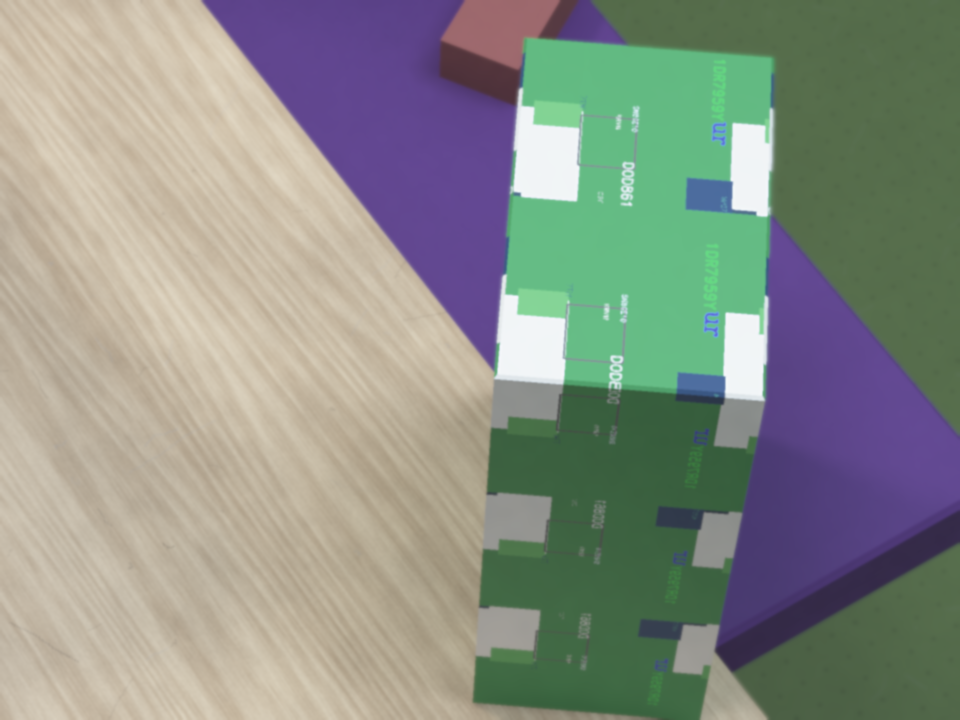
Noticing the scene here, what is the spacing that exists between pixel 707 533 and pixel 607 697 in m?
0.09

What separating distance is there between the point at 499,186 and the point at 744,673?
87.0cm

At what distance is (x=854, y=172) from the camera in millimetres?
1948

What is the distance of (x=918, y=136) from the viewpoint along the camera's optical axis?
1.97 metres

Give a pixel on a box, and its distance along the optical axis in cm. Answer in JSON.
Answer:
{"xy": [624, 375], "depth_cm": 68.4}

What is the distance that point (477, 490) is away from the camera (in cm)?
85.3

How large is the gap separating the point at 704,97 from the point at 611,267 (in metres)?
0.06

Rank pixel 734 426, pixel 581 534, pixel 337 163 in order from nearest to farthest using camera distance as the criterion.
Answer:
pixel 734 426 → pixel 581 534 → pixel 337 163

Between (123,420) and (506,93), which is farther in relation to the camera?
(506,93)

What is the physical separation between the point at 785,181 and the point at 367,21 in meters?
1.02

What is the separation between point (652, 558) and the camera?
0.74 m

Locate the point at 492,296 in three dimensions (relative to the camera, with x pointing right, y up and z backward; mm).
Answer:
(4, 19, -894)

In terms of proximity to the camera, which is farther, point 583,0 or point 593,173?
point 583,0

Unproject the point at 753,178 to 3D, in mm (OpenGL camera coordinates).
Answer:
(65, 43, -716)

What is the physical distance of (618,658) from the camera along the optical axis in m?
0.79

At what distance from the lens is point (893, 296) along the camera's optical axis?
1894 millimetres

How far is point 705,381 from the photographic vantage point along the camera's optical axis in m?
0.68

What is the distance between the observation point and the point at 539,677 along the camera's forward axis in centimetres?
80.0
